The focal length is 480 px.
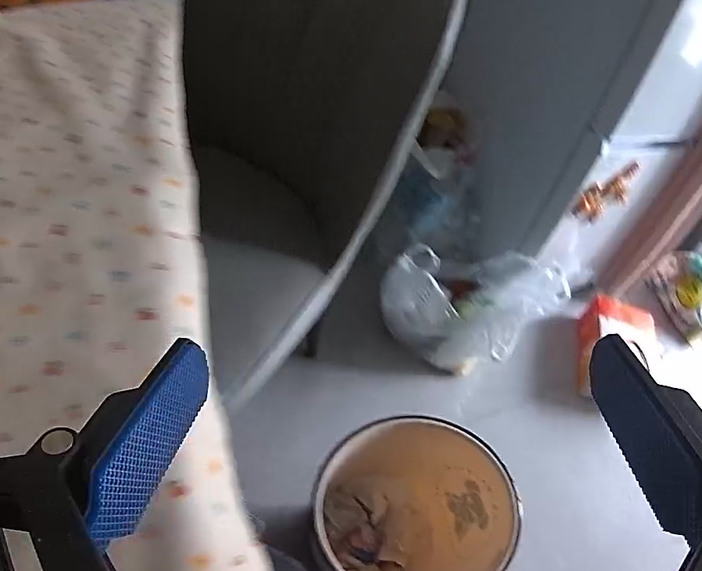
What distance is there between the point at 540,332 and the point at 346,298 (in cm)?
53.2

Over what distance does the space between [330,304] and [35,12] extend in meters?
0.90

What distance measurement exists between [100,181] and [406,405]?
0.88 meters

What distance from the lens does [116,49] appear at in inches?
14.52

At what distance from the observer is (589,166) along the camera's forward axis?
834mm

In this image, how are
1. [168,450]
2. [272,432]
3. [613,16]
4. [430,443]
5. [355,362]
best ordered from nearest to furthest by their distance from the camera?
[168,450] < [430,443] < [613,16] < [272,432] < [355,362]

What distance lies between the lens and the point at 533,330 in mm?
1234

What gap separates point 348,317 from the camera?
3.782ft

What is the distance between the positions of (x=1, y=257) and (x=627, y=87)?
90.9 centimetres

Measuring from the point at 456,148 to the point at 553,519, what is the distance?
896 mm

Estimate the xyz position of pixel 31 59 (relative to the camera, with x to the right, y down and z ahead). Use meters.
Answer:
(-0.299, -0.187, 0.332)

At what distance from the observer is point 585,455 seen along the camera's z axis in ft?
3.34

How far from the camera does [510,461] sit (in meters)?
0.99

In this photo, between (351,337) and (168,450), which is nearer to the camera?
(168,450)

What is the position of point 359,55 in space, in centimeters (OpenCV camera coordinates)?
(0.7, -29.5, 57.0)

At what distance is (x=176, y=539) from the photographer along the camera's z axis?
0.17 meters

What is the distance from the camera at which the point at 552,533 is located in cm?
89.0

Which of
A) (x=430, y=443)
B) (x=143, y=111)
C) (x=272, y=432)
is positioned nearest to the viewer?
(x=143, y=111)

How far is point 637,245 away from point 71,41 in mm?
1364

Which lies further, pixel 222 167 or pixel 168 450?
pixel 222 167

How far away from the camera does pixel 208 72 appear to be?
676 millimetres

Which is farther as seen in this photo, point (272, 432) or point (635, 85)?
point (272, 432)

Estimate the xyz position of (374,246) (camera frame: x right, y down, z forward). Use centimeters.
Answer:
(6.0, -9.8, 122.0)
